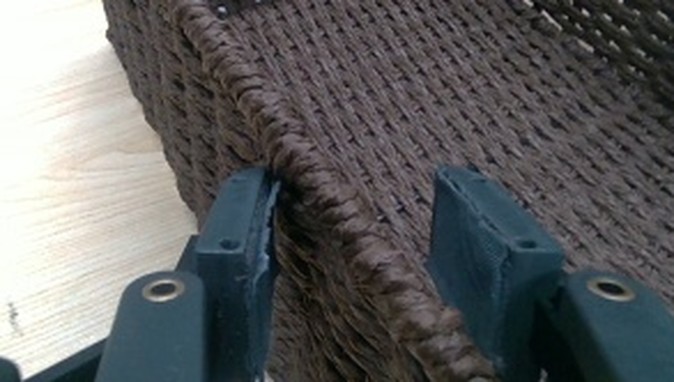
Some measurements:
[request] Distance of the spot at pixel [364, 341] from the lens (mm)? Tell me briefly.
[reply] The depth is 85 mm.
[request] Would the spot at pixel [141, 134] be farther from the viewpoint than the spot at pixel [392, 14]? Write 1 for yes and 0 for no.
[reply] 0
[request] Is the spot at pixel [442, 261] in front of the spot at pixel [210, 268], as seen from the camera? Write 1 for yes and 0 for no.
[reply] 0
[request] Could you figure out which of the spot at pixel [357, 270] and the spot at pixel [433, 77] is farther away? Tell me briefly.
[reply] Probably the spot at pixel [433, 77].
